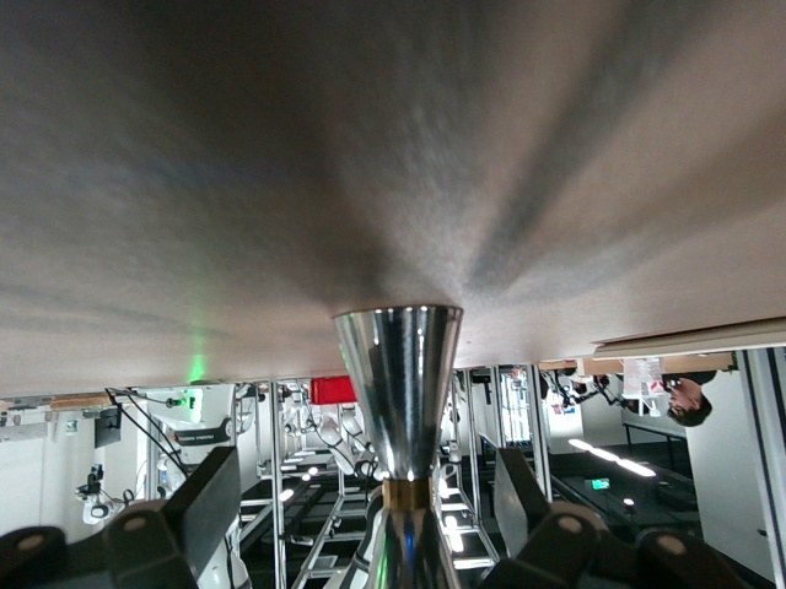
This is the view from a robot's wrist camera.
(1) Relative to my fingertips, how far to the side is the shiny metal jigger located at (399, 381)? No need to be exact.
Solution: Right 1 cm.
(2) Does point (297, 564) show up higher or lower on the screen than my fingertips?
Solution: Lower.
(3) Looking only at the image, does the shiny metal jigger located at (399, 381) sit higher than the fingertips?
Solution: Yes.
